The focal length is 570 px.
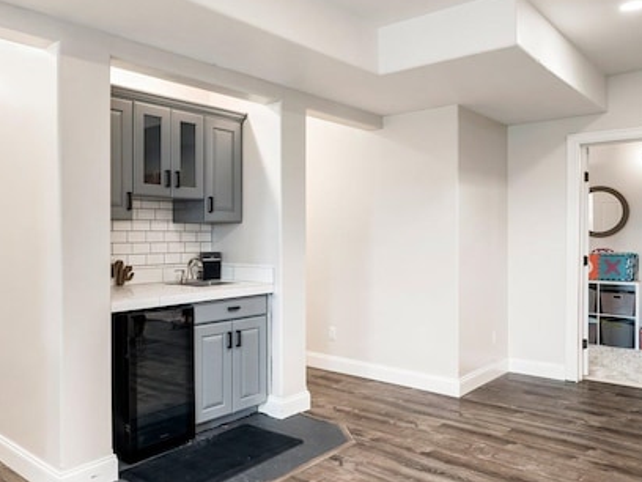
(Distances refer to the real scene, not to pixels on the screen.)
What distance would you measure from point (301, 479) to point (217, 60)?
2449mm

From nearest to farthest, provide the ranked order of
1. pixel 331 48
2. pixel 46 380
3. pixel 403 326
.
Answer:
pixel 46 380 < pixel 331 48 < pixel 403 326

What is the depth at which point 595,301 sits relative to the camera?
7.23 metres

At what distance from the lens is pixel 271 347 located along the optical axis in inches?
162

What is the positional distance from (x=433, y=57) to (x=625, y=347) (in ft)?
16.2

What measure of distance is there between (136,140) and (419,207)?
2495mm

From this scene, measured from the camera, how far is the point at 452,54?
11.5 ft

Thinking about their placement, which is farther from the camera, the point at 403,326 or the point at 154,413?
the point at 403,326

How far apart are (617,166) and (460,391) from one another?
417 cm

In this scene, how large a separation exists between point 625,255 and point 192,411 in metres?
5.71

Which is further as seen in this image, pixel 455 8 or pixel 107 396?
pixel 455 8

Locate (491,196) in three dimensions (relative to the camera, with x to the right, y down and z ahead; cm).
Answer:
(152, -41, 539)

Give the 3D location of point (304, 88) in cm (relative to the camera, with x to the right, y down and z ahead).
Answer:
(-13, -109, 411)

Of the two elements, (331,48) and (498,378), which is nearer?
(331,48)

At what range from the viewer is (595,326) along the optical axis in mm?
7189

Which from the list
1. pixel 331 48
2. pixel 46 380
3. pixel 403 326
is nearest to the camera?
pixel 46 380

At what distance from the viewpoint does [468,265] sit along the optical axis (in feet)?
16.1

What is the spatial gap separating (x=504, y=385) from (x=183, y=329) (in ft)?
10.2

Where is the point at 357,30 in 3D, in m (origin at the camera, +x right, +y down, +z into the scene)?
(0.22, -1.31, 3.60)

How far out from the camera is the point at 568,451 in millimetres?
3686

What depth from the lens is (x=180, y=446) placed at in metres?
3.41

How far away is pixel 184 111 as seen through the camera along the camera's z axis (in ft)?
12.5

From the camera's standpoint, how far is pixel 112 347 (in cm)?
298
